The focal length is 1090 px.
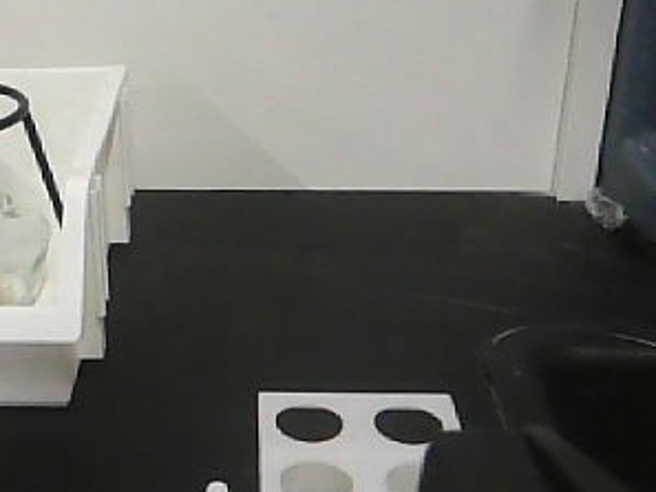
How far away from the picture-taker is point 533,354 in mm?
602

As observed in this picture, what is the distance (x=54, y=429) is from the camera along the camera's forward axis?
0.522 meters

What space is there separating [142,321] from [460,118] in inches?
11.02

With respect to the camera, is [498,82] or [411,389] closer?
[411,389]

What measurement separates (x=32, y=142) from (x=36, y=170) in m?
0.025

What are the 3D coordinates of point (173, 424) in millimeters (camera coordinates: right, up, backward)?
(-75, -88, -531)

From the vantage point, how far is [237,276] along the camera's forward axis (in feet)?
2.183

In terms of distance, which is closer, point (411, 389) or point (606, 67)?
point (411, 389)

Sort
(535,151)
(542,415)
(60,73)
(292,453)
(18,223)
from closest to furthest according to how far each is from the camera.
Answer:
(292,453) → (542,415) → (18,223) → (60,73) → (535,151)

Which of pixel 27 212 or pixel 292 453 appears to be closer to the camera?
pixel 292 453

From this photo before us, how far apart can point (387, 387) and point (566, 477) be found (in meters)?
0.469

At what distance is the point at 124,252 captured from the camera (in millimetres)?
689

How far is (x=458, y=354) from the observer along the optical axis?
59.9cm

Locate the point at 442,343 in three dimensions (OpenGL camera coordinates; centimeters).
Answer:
(6.2, -5.3, -61.0)

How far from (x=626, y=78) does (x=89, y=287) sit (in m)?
0.391

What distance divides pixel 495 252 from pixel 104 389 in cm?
27.5

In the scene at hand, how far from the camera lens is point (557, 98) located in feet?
2.496

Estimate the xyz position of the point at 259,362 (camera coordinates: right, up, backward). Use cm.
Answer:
(-3.6, -6.3, -58.2)

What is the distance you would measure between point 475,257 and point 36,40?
12.86 inches

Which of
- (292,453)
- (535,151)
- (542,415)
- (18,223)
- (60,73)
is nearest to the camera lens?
(292,453)

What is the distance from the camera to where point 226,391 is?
0.558 meters

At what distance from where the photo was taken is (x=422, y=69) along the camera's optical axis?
74.9 cm

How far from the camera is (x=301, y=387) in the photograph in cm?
56.5
